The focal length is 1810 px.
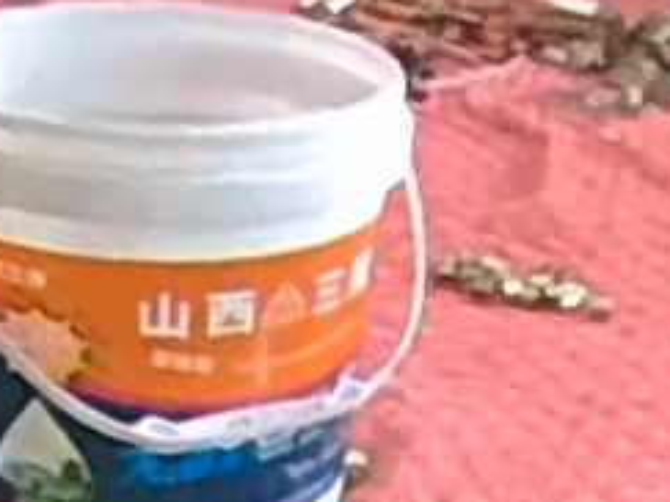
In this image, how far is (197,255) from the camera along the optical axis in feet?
2.294

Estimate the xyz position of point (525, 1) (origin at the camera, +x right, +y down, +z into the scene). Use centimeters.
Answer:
(17.0, -22.3, 164.9)

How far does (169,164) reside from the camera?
0.682 meters

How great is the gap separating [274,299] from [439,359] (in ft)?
0.843

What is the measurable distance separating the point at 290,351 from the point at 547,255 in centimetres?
45.9

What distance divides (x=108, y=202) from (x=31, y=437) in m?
0.114

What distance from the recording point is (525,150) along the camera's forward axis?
4.525 ft

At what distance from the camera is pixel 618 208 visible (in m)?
1.232

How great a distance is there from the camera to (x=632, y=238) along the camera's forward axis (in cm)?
118.2

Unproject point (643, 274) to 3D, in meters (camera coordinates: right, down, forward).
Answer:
(0.187, 0.015, 1.117)

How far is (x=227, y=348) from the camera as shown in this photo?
72.3cm

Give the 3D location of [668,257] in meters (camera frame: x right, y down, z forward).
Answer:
(0.208, 0.005, 1.148)

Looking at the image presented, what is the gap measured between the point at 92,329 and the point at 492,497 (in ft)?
0.736

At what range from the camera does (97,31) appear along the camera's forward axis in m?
0.870

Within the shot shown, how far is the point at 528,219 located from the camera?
118.9 centimetres

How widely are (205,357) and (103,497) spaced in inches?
3.05

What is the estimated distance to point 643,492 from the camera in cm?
84.8
